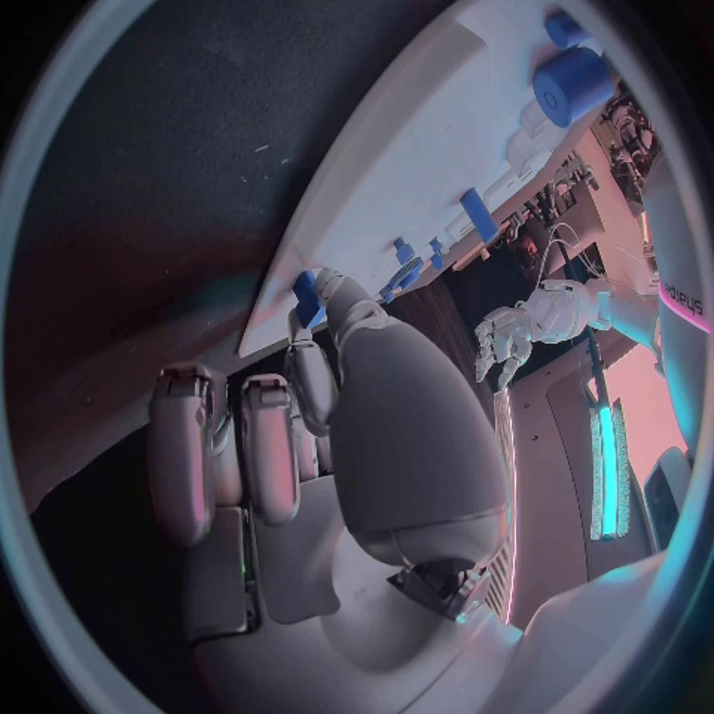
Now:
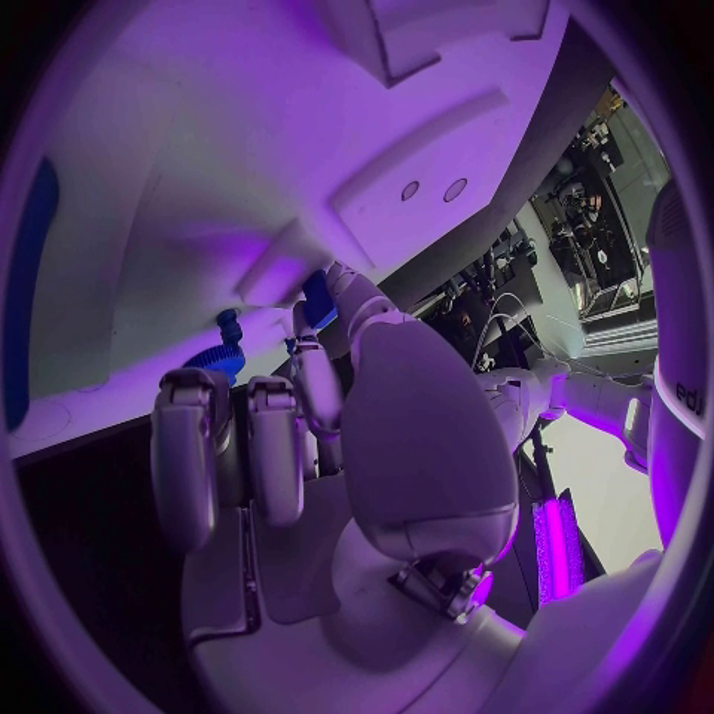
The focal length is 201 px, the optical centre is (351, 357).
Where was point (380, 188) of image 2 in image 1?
[498, 192]
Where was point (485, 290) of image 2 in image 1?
[547, 218]
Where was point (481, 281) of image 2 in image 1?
[543, 209]
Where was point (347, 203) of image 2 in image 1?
[487, 199]
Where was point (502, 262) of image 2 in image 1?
[563, 188]
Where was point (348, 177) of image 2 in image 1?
[488, 190]
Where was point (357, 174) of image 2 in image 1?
[491, 188]
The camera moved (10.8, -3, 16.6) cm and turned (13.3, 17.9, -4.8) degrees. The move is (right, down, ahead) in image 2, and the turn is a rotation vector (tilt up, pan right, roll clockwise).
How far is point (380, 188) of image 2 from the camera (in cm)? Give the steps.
Match in image 1: (498, 192)
Lens distortion: too large to triangulate
Estimated depth ≈ 8.8 cm
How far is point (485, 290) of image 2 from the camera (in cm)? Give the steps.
Match in image 1: (547, 218)
Lens distortion: too large to triangulate
Estimated depth ≈ 65.8 cm
